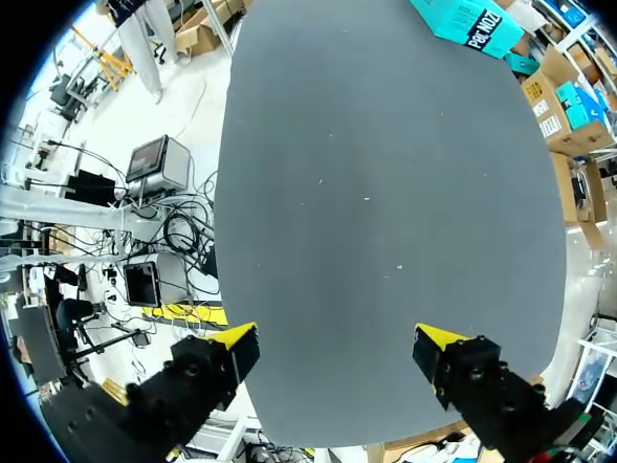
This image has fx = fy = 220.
How far does the surface at (x=369, y=316) lie from the point of view of this shot?
265 mm.
Looking at this photo, what's the depth of the surface at (x=161, y=223)?
966 mm.
Say the depth of the surface at (x=227, y=358).
74 mm.
What's the distance from my viewpoint to the surface at (x=215, y=136)?
1032 mm.
What's the camera's distance to the surface at (x=392, y=361)?
256 mm.
